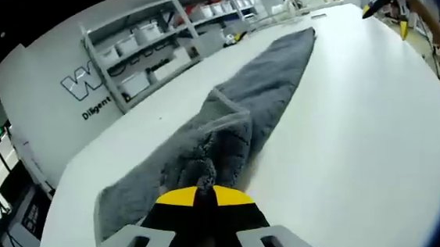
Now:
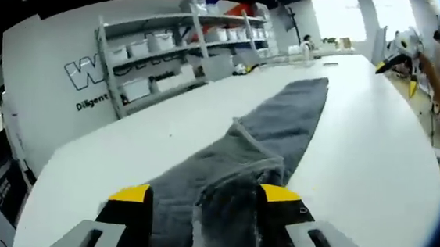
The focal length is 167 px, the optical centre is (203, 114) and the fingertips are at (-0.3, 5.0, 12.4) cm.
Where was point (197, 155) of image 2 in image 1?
[181, 129]
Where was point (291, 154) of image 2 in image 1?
[270, 108]
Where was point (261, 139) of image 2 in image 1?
[239, 100]
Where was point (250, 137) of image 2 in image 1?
[227, 100]
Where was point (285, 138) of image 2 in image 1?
[262, 94]
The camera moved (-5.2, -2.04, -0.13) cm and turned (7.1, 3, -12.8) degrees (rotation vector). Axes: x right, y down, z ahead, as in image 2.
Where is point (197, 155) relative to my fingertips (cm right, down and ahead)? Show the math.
Match in image 1: (181, 129)
Lens distortion: small
With the camera's turn undone = (181, 129) rotated by (-7.1, -3, 12.8) degrees = (166, 144)
Disparity in x = 166 - 197 = -31 px
Pixels from centre = 166 - 203 = -37 px
Depth = (focal length * move right - pixels from centre * move ahead) / disparity = (167 * (-5.2) - (-37) * (-0.13)) / (-31) = (-868.4 - 4.81) / (-31) = -873.21 / (-31) = 28.2 cm
Right of the camera: about -1.1 cm
Down from the camera: about 7.1 cm
Offset = (right, down, depth) - fingertips = (-1.1, 7.1, 28.2) - (-0.3, 5.0, 12.4) = (-0.8, 2.1, 15.8) cm
Between the fingers? no
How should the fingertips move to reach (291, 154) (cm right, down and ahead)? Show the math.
Match in image 1: (270, 108)
Lens distortion: too large to triangulate
Estimated depth: about 20.4 cm
Right of the camera: about 12.3 cm
Down from the camera: about 5.6 cm
Offset = (right, down, depth) - fingertips = (12.3, 5.6, 20.4) - (-0.3, 5.0, 12.4) = (12.6, 0.6, 8.0) cm
Between the fingers? no
